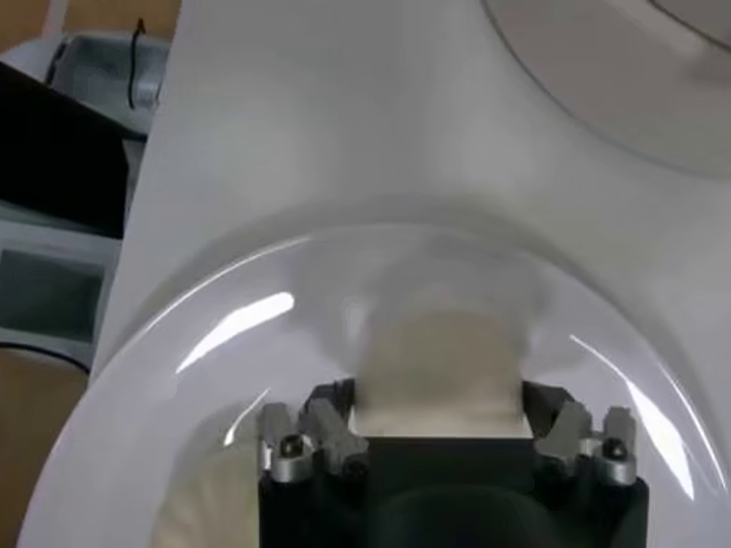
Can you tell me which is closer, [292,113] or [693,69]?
[693,69]

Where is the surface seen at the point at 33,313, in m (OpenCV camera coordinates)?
(-0.522, 0.063, 0.821)

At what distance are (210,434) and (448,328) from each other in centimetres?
12.5

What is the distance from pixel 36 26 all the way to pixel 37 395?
82.6 cm

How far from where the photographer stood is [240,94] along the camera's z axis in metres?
0.28

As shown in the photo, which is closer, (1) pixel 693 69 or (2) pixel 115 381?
(1) pixel 693 69

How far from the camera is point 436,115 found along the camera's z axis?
0.877 feet

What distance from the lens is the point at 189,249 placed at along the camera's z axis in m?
0.27

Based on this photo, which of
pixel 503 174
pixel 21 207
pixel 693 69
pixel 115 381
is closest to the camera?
pixel 693 69

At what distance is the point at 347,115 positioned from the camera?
0.27 metres

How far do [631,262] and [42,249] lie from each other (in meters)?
0.86

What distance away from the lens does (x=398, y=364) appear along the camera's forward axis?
22.6 cm

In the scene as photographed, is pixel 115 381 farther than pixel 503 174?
No

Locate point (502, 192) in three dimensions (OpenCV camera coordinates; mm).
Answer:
(74, -44, 258)

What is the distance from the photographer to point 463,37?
0.27m

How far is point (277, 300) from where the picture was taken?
23.8cm

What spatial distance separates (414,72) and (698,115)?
149 millimetres

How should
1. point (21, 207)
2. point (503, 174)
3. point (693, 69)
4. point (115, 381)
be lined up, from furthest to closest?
point (21, 207) → point (503, 174) → point (115, 381) → point (693, 69)

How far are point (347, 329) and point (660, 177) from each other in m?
0.19

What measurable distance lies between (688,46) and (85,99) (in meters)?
1.01

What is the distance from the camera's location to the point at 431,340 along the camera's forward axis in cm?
22.7

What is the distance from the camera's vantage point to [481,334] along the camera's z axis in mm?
226

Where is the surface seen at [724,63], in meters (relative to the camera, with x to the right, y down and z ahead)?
(0.144, -0.085, 0.182)
